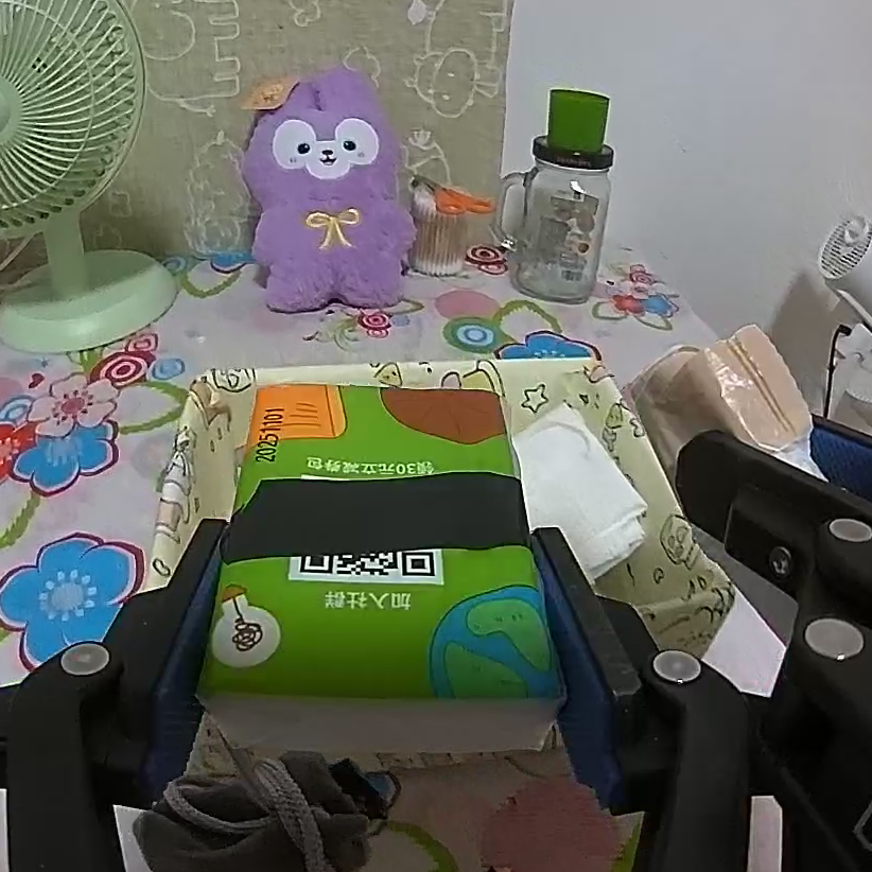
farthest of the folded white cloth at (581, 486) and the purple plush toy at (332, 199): The purple plush toy
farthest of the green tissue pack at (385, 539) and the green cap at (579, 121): The green cap
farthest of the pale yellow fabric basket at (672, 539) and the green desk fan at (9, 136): The green desk fan
